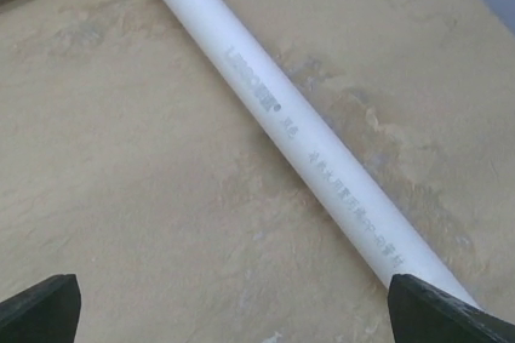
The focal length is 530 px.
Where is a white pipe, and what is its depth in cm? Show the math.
Location: (382, 234)
Edge pixels: (278, 146), (317, 113)
Apparent size = √((317 − 278)² + (146 − 113)²) = 51 px
Actual size ≈ 2.3 cm
Depth = focal length × actual size ÷ apparent size = 530 × 2.3 ÷ 51 = 23.9 cm
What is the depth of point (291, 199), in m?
0.254
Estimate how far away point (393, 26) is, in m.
0.307
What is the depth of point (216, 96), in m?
0.279
